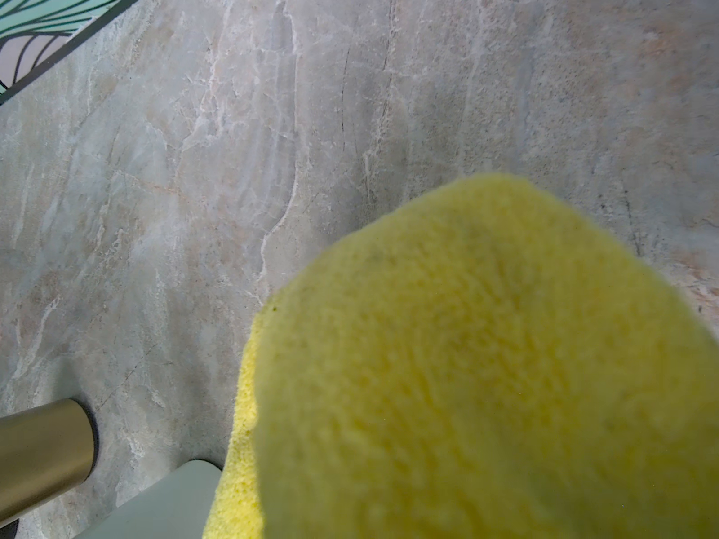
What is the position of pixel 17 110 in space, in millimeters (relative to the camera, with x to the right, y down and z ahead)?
(-339, -147, 284)

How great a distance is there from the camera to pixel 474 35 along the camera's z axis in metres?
0.160

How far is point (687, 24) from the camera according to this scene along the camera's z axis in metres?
0.135

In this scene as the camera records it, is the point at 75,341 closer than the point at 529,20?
No

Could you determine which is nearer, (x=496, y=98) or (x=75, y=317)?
(x=496, y=98)

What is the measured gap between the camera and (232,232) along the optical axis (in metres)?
0.202

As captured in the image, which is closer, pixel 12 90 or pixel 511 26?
pixel 511 26

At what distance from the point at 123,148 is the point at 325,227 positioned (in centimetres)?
19.2

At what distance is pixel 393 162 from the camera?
17.1cm

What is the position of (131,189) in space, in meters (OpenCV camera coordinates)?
(-0.181, -0.059, 0.232)

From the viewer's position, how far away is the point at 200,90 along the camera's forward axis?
215 millimetres

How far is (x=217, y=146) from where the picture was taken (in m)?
0.208

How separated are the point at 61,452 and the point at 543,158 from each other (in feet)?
1.173

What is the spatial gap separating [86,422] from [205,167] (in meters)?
0.210

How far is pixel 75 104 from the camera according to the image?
0.845 feet

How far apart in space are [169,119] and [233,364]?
17.8 centimetres

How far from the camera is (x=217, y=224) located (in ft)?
0.675

